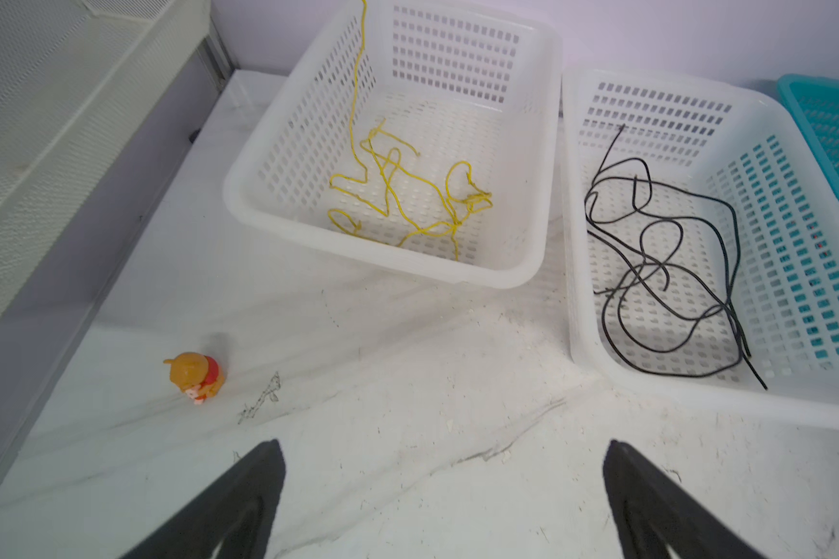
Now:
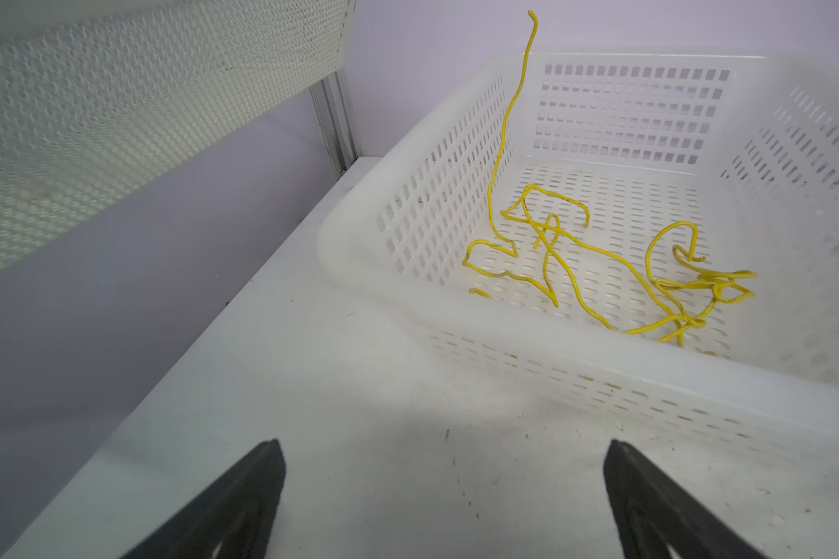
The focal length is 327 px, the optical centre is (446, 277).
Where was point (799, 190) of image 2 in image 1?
[520, 145]
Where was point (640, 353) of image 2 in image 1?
[374, 249]
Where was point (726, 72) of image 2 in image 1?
[516, 37]
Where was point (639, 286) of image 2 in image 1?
[440, 200]
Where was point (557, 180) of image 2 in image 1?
[409, 110]
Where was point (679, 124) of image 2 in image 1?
[491, 71]
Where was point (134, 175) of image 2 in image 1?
[102, 169]
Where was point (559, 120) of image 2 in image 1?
[409, 55]
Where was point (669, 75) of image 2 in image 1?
[482, 31]
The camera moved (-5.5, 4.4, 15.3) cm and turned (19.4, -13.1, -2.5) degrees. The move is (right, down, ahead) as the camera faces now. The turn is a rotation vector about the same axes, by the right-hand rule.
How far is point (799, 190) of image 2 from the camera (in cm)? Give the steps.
Match in image 1: (520, 145)
Lens distortion: small, but non-square pixels can throw off triangulation
Depth by eye ≈ 20.8 cm
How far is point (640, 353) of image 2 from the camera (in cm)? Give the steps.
Match in image 1: (374, 249)
Lens distortion: small
With the camera's turn undone = (374, 249) rotated by (-19.4, 13.1, 2.5) degrees = (448, 360)
Parallax in x = 448 − 640 = -192 px
Pixels from centre = 448 − 446 = 2 px
Depth = (focal length × move right − pixels from centre × move ahead) ÷ parallax = (327 × (-5.5) − 2 × 15.3) ÷ (-192) = (-1798.5 − 30.6) ÷ (-192) = -1829.1 ÷ (-192) = 9.5 cm
